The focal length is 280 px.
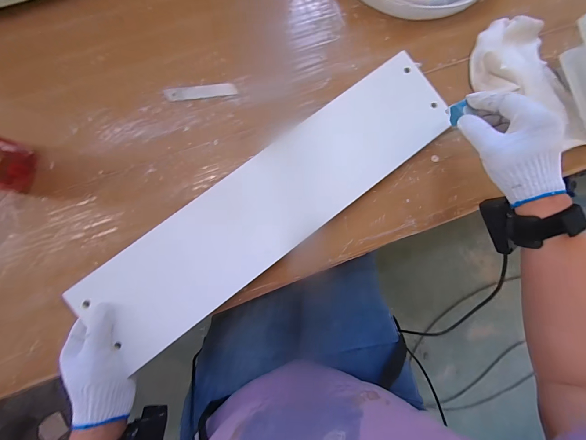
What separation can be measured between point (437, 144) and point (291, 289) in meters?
0.318

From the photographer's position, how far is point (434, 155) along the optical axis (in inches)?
16.58

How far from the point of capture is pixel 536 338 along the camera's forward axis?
0.327 meters

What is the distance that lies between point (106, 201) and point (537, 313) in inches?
21.92

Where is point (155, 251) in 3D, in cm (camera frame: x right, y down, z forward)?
(-17.8, 4.0, 36.5)

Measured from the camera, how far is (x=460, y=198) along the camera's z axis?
1.376 feet

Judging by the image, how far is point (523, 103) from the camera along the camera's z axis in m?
0.301

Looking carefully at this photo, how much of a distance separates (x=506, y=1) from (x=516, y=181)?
349 millimetres

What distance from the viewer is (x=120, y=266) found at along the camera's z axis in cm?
35.6

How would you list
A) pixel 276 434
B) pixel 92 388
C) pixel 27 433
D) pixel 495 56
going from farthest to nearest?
pixel 27 433
pixel 495 56
pixel 92 388
pixel 276 434

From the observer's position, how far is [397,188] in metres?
0.413

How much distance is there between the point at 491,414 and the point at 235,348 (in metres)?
1.413

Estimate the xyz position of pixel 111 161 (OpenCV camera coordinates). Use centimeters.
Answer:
(-25.1, -8.1, 39.1)

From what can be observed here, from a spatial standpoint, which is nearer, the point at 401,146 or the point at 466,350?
the point at 401,146

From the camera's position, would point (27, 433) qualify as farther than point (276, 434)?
Yes

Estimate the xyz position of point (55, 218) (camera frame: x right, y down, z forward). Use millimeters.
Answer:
(-320, -1, 381)

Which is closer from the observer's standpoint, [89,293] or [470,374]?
[89,293]

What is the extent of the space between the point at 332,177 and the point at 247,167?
0.117m

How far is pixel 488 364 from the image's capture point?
1.266 metres

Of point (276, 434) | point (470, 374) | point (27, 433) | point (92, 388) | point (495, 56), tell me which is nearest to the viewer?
point (276, 434)

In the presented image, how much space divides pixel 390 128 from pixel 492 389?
4.692 ft

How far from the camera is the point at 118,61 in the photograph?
1.312 feet

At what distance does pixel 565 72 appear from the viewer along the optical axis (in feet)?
1.369
